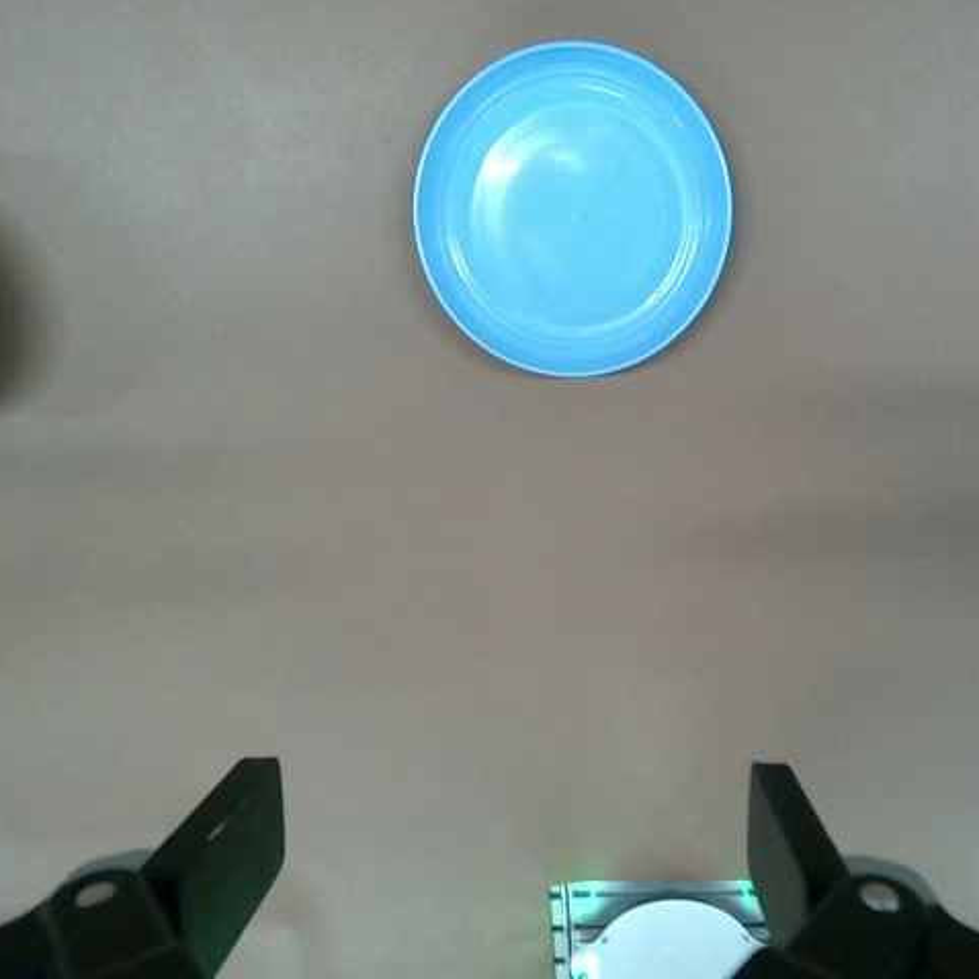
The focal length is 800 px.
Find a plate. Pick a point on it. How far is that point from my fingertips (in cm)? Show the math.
Where the fingertips would meet: at (524, 779), depth ~ 16.4 cm
Plate: at (574, 195), depth ~ 50.5 cm
Forward = object depth - fingertip depth = 50.5 - 16.4 = 34.1 cm
Right of the fingertips ~ 0.9 cm
Down from the fingertips ~ -24.8 cm
Straight-line distance = sqrt(forward**2 + right**2 + down**2) = sqrt(34.1**2 + 0.9**2 + (-24.8)**2) = 42.2 cm
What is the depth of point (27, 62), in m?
0.494
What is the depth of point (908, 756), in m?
0.636
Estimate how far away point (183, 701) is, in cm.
64.1
